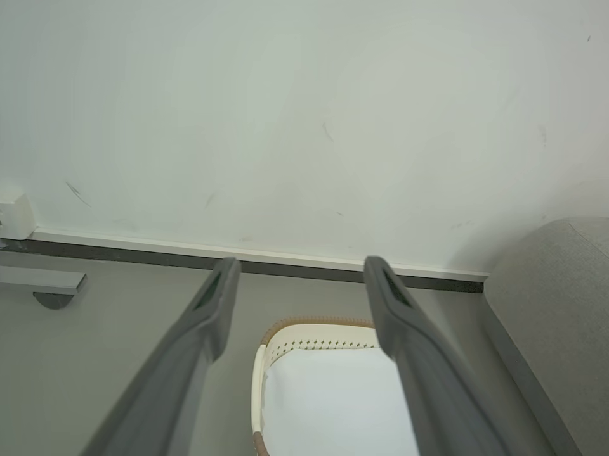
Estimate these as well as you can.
Depth comparison of the point at (360, 187) and the point at (461, 21): the farther is the point at (360, 187).
Depth comparison of the point at (303, 220) and the point at (262, 392): the farther is the point at (303, 220).
Depth comparison of the point at (190, 327) and the point at (349, 343): the farther is the point at (349, 343).
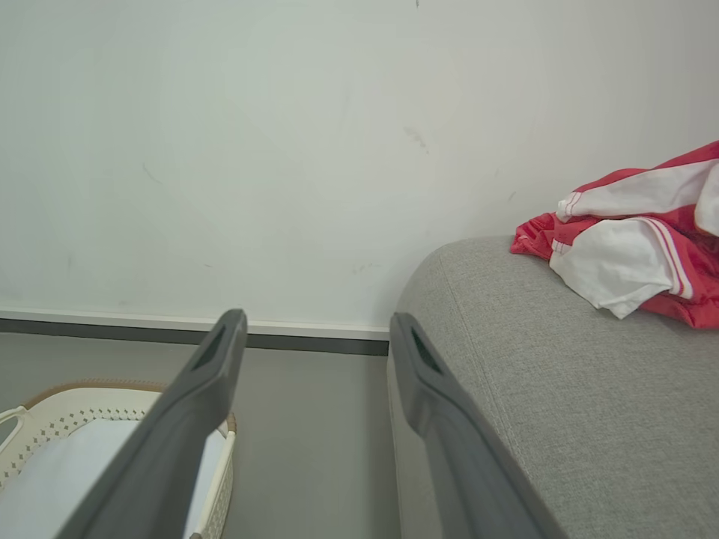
Depth comparison of the point at (283, 117) and the clothing located at (675, 236): the farther is the point at (283, 117).
Depth comparison of the point at (67, 305) and the point at (637, 105): the farther is the point at (67, 305).
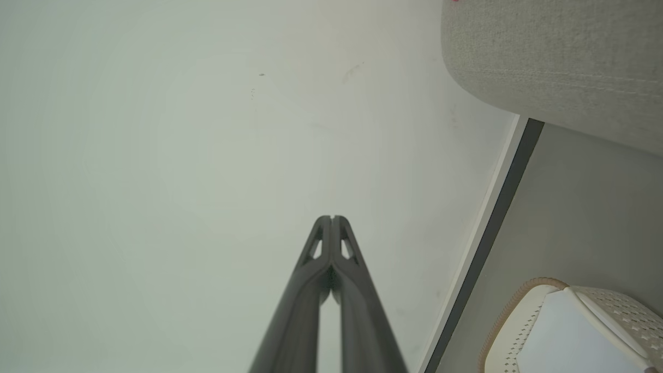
Depth comparison of the point at (374, 81) and the seat located at (565, 60): the farther is the point at (374, 81).
Depth comparison of the point at (511, 87) and the point at (161, 208): the farther is the point at (161, 208).
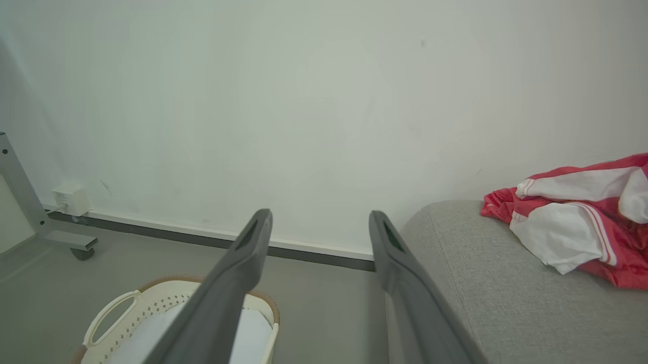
Depth comparison of the point at (266, 171) and the sofa located at (507, 313): the farther is the point at (266, 171).
Depth comparison of the point at (380, 27) and the point at (186, 48): the farther is the point at (186, 48).
